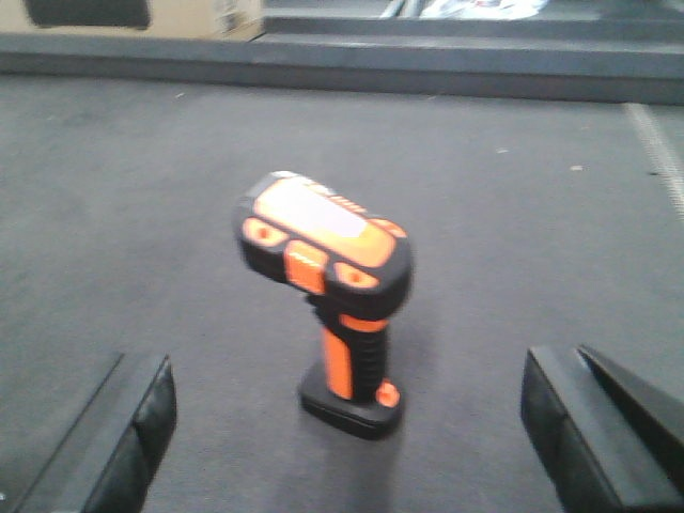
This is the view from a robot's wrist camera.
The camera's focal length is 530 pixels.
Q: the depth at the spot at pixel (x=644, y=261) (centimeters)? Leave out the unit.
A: 53.2
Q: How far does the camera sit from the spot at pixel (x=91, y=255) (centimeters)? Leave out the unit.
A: 57.1
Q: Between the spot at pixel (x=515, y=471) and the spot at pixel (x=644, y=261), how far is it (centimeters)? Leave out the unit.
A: 28.3
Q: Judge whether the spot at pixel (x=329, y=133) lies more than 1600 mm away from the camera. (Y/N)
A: N
